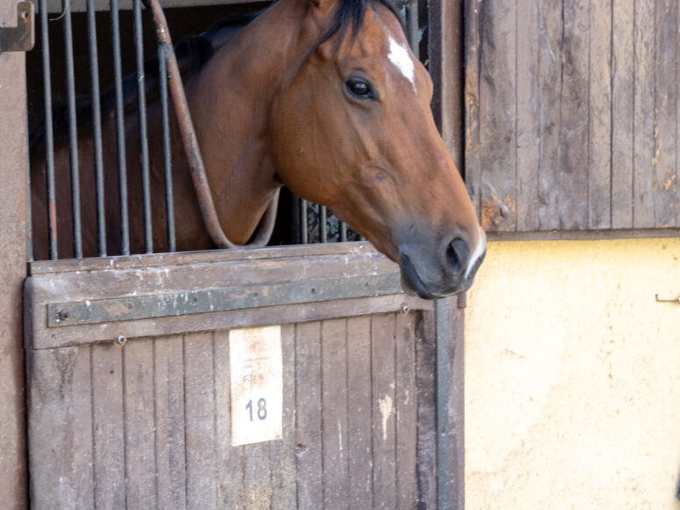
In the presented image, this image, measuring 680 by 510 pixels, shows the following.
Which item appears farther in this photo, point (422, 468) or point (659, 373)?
point (659, 373)

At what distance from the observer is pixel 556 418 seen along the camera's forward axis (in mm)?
3644

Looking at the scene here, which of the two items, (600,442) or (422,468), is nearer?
(422,468)

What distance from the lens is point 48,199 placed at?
236 centimetres

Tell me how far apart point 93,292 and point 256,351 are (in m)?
0.50

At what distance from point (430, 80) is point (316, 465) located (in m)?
1.00

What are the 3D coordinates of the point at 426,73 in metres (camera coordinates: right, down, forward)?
(0.20, -0.43, 2.63)

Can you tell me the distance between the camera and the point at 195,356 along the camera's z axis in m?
2.57

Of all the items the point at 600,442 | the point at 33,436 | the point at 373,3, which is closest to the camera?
the point at 33,436

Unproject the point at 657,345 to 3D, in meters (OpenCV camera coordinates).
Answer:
(1.11, 0.32, 3.95)

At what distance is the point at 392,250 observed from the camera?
251 cm

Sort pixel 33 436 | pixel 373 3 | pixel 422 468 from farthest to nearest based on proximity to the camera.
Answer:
pixel 422 468 → pixel 373 3 → pixel 33 436

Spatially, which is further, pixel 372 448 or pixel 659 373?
pixel 659 373

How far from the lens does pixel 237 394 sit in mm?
2652

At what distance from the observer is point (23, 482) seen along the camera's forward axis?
7.30ft

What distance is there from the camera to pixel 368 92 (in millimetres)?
2524

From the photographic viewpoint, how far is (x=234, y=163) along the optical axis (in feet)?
9.07

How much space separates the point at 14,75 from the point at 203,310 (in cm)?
68

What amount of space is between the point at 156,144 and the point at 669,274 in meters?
2.01

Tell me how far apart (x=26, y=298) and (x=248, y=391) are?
66 centimetres

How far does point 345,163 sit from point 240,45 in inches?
18.2

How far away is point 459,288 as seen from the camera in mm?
2417

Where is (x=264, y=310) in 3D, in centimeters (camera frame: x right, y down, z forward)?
(-18, 13, 267)
